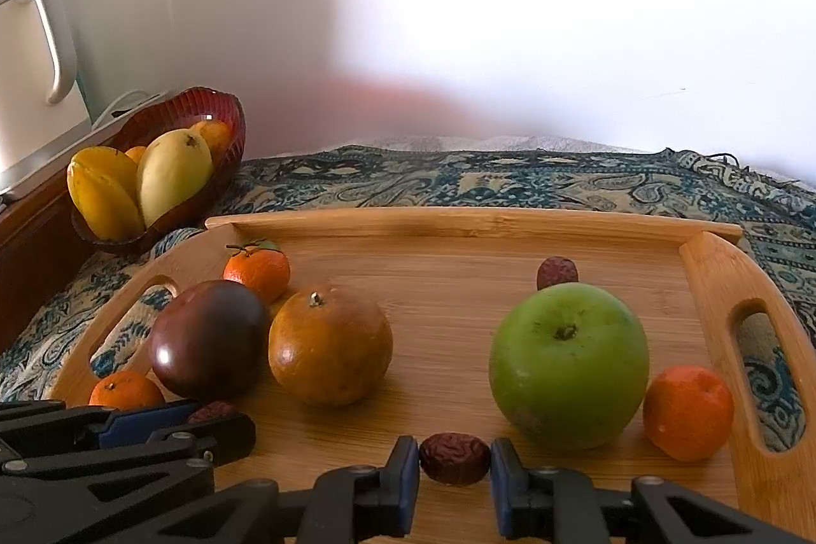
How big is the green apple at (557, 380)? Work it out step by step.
Physical size ≈ 5.5 cm
Endpoints: (520, 428), (621, 301)
Apparent size = √((621 − 520)² + (428 − 301)²) = 162 px
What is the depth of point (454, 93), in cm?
51.2
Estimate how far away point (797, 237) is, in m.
0.302
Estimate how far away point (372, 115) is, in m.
0.549
